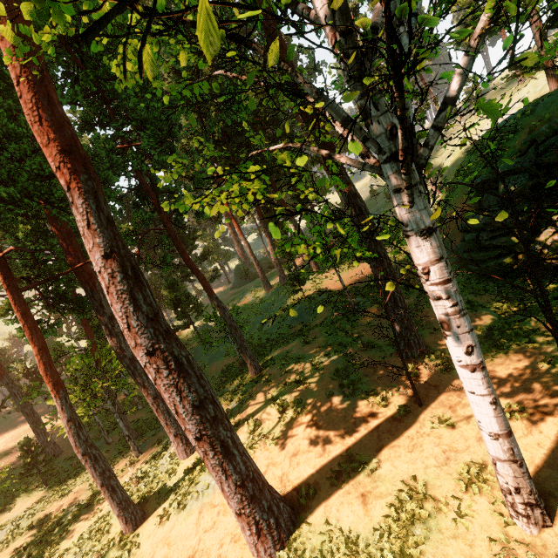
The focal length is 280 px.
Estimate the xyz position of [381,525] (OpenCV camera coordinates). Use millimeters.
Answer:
(2549, 6128, 6941)

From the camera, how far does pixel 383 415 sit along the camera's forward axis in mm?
10430

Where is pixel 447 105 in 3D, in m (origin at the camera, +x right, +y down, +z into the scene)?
(3.04, -3.14, 5.03)

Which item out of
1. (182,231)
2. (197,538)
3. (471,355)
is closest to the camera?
(471,355)

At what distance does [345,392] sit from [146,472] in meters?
11.3

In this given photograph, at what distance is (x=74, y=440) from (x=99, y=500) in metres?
7.14

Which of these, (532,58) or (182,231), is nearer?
(532,58)

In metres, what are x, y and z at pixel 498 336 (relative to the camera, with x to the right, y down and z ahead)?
(9.22, 2.44, 11.73)

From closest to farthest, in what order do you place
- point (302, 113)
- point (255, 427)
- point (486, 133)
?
point (302, 113), point (255, 427), point (486, 133)

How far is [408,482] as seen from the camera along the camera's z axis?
7.68 m

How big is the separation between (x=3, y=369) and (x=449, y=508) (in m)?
29.2

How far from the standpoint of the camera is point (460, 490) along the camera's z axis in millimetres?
6832

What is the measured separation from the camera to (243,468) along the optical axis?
24.5 ft

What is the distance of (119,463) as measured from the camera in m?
18.0

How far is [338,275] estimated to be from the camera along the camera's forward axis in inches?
741

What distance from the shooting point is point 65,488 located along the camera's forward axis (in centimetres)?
1750

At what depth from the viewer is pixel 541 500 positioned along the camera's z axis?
5.58 m

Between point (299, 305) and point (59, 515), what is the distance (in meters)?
20.1

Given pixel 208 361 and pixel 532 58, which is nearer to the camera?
pixel 532 58

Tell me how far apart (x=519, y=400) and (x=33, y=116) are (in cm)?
1495

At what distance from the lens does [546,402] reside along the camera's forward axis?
26.3 ft

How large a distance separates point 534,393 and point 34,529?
23.7 metres

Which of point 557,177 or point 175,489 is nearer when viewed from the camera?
point 175,489
